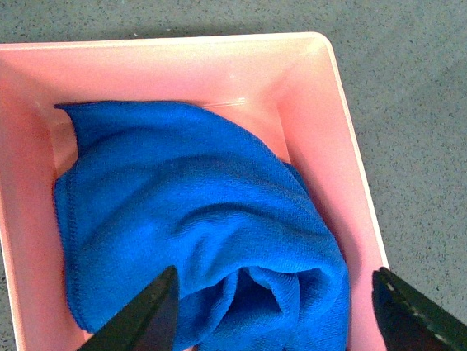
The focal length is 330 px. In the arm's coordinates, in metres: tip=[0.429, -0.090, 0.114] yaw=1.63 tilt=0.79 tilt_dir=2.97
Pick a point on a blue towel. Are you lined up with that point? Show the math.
Blue towel: pixel (193, 239)
Spot straight below the gripper: (206, 279)
Offset right in the image ≈ -0.011 m
Offset up in the image ≈ 0.029 m
Image right, in the arm's axes = (cos(yaw), sin(yaw)) = (cos(1.63), sin(1.63)) = (-0.059, 0.998)
Image up, in the arm's axes = (-sin(yaw), cos(yaw)) = (-0.998, -0.059)
Move = offset right · image right + offset up · image up = -0.011 · (-0.059, 0.998) + 0.029 · (-0.998, -0.059) = (-0.028, -0.013) m
New position = tip + move = (0.429, -0.090) + (-0.028, -0.013) = (0.401, -0.103) m
Distance to move = √((-0.028)² + (-0.013)²) = 0.031 m
Lined up (within 0.02 m)? 0.031 ≥ 0.02, so no
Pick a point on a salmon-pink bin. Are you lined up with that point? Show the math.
Salmon-pink bin: pixel (169, 59)
Spot straight below the gripper: (206, 279)
Offset right in the image ≈ -0.038 m
Offset up in the image ≈ 0.159 m
Image right, in the arm's axes = (cos(yaw), sin(yaw)) = (cos(1.63), sin(1.63)) = (-0.059, 0.998)
Image up, in the arm's axes = (-sin(yaw), cos(yaw)) = (-0.998, -0.059)
Move = offset right · image right + offset up · image up = -0.038 · (-0.059, 0.998) + 0.159 · (-0.998, -0.059) = (-0.156, -0.047) m
New position = tip + move = (0.429, -0.090) + (-0.156, -0.047) = (0.273, -0.137) m
Distance to move = √((-0.156)² + (-0.047)²) = 0.163 m
Lined up (within 0.02 m)? 0.163 ≥ 0.02, so no
